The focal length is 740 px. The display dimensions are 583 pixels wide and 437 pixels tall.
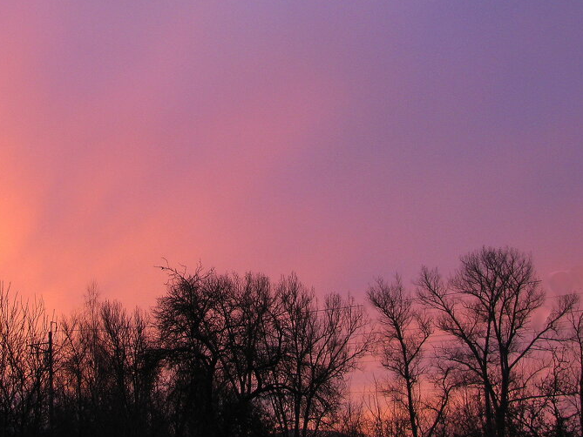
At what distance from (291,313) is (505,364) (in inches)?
582

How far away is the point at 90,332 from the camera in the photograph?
47.9 metres

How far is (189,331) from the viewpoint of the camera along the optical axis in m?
32.8

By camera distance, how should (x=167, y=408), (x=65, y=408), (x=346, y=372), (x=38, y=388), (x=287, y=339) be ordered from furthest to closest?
(x=346, y=372) > (x=287, y=339) > (x=167, y=408) > (x=65, y=408) > (x=38, y=388)

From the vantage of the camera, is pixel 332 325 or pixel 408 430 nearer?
pixel 408 430

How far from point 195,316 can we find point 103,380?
5.73 metres

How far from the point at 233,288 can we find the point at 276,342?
12.0 feet

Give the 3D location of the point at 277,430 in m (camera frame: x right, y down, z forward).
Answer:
(-0.68, 9.72, 34.70)

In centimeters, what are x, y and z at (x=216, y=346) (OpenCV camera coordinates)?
(-332, 565, 3286)

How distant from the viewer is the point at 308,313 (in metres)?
55.2

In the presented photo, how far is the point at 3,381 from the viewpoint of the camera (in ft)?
66.9

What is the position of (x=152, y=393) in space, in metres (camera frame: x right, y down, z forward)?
(-5.60, 7.03, 29.85)

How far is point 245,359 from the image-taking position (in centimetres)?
3337

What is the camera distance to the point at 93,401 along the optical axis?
85.4ft

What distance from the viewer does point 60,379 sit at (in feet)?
83.6

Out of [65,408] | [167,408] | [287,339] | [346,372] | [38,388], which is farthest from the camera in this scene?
[346,372]

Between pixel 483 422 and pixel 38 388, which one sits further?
pixel 483 422

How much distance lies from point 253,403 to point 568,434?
543 inches

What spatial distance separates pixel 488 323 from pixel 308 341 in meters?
12.9

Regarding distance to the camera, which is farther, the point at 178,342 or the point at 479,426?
the point at 479,426

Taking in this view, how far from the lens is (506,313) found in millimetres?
53592

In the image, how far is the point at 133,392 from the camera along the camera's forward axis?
29259 millimetres

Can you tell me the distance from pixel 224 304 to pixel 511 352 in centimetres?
2623
